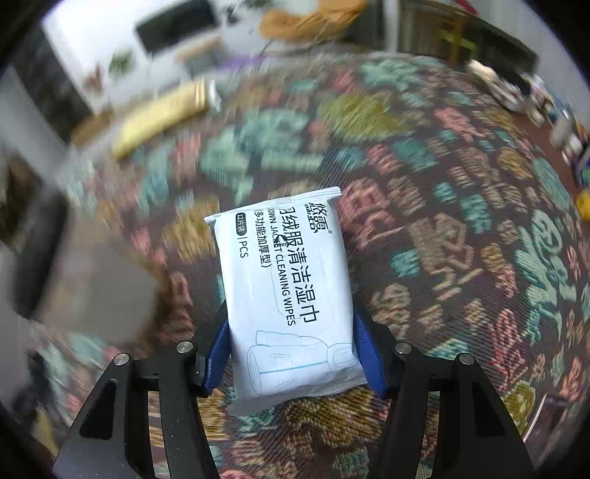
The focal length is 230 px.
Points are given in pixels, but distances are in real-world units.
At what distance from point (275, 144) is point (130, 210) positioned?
7.05 inches

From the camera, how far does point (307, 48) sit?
35.1 cm

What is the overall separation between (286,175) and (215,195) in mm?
65

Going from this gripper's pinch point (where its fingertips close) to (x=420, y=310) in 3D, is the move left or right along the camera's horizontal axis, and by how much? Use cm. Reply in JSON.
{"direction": "right", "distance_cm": 8.2}

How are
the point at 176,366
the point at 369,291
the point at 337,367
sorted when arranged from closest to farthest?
the point at 176,366 → the point at 337,367 → the point at 369,291

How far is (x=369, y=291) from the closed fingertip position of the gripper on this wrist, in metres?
0.050

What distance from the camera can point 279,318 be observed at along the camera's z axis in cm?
9.5

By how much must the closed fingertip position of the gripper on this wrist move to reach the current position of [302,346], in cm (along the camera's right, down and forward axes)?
(0.3, 0.7, -3.9)

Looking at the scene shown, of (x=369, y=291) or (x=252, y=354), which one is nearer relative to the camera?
(x=252, y=354)

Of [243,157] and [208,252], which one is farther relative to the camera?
[243,157]

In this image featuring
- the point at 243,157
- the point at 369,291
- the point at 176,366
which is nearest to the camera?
the point at 176,366

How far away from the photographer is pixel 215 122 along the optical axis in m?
0.252

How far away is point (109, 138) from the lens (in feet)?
1.136

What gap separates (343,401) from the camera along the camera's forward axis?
0.356 feet

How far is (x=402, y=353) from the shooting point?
69mm

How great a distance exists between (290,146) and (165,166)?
0.152 meters

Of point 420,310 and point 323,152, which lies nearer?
point 420,310

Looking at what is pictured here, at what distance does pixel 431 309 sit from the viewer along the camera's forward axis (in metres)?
0.125

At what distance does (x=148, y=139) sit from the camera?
0.905 feet

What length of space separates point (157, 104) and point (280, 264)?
40.3cm

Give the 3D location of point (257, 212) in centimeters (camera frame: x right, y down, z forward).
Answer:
(-1.7, -1.6, 11.2)

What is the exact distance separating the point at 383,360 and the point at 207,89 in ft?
1.310

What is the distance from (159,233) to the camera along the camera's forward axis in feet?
0.616

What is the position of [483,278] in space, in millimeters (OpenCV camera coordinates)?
(143, 25, 124)

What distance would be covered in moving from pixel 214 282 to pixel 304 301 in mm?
87

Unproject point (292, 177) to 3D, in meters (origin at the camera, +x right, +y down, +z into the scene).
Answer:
(0.000, -0.057, 0.187)

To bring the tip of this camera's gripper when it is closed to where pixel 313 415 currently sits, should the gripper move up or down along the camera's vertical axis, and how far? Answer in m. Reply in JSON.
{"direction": "down", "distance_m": 0.065}
